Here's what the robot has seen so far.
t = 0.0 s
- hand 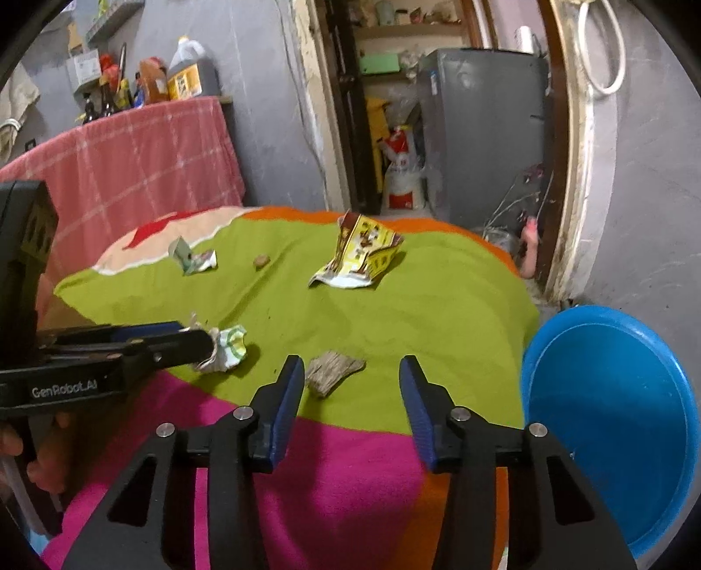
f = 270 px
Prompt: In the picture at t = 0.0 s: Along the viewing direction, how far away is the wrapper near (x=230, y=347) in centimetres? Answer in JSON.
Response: {"result_cm": 15}

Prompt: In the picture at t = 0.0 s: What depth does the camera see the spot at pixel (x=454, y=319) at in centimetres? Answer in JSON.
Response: {"result_cm": 17}

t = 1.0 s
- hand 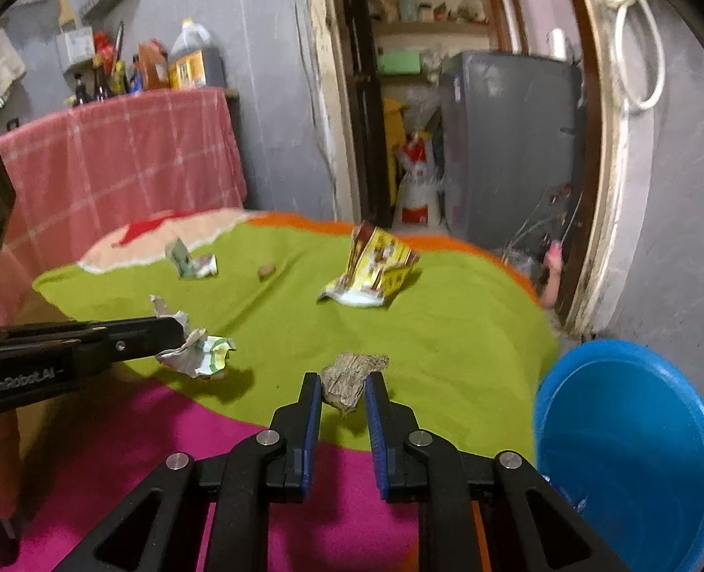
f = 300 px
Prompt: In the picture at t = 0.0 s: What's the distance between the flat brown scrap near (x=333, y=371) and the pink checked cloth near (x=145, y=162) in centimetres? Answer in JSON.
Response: {"result_cm": 47}

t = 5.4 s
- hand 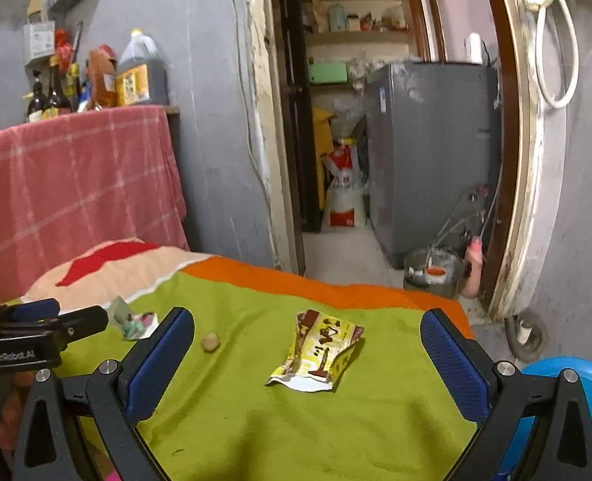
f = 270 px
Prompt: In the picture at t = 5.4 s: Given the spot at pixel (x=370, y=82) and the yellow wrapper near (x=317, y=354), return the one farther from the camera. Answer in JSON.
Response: {"result": "spot at pixel (x=370, y=82)"}

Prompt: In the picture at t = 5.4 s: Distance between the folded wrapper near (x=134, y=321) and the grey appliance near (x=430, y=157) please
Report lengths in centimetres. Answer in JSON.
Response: {"result_cm": 101}

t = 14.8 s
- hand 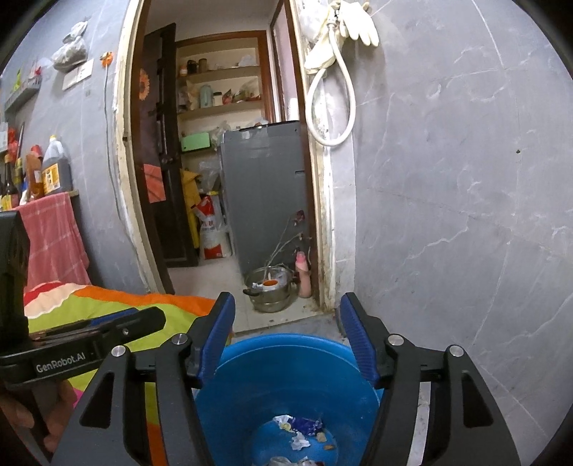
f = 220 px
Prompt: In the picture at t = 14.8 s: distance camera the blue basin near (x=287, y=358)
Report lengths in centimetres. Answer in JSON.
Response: {"result_cm": 32}

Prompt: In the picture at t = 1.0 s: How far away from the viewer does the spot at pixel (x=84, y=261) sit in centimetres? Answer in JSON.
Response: {"result_cm": 24}

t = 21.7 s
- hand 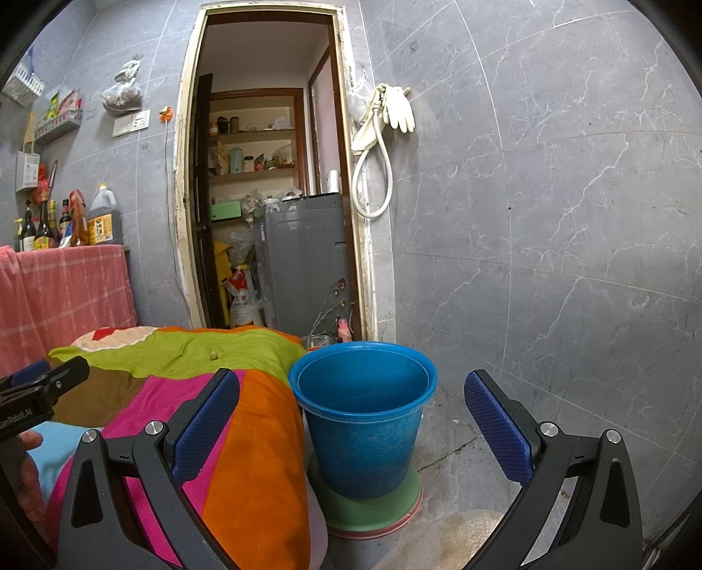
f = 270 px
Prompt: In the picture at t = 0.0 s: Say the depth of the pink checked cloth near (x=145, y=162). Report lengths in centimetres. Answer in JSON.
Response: {"result_cm": 33}

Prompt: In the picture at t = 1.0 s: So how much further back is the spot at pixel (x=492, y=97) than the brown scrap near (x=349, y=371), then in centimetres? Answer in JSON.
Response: {"result_cm": 63}

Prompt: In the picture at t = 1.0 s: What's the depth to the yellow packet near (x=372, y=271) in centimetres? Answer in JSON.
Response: {"result_cm": 23}

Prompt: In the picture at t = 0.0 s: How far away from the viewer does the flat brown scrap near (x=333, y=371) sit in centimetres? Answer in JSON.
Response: {"result_cm": 14}

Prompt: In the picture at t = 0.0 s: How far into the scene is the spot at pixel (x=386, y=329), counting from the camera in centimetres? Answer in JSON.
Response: {"result_cm": 17}

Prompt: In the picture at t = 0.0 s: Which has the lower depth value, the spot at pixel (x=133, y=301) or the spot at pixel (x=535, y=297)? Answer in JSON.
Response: {"result": "spot at pixel (x=133, y=301)"}

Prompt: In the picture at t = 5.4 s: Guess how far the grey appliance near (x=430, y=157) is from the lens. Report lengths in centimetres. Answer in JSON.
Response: {"result_cm": 89}

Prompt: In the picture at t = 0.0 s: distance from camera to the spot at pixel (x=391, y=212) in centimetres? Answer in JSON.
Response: {"result_cm": 152}

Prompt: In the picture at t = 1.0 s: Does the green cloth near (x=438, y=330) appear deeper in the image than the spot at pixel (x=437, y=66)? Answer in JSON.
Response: {"result": false}

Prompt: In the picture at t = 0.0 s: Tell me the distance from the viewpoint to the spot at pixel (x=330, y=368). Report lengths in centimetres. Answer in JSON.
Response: {"result_cm": 14}

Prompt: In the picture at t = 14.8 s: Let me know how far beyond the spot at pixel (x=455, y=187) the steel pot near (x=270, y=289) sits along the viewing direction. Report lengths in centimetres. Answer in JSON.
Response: {"result_cm": 63}

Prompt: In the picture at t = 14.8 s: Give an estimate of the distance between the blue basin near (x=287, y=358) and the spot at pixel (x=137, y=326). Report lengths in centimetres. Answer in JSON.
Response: {"result_cm": 27}

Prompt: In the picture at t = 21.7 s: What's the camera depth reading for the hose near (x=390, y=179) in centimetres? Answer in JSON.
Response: {"result_cm": 96}

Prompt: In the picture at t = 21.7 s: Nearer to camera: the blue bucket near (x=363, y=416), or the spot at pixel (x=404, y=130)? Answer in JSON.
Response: {"result": "blue bucket near (x=363, y=416)"}

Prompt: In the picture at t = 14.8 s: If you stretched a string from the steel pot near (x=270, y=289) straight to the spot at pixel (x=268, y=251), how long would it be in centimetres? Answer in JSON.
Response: {"result_cm": 27}

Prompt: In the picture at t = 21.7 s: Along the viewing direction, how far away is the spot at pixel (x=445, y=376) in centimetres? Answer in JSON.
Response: {"result_cm": 92}

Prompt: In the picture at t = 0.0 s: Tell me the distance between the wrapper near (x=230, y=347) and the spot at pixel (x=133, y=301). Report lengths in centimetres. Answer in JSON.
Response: {"result_cm": 15}

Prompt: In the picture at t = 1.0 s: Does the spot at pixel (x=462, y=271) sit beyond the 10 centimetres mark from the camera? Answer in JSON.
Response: {"result": true}

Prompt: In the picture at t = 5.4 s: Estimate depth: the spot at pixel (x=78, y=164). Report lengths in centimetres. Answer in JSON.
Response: {"result_cm": 31}

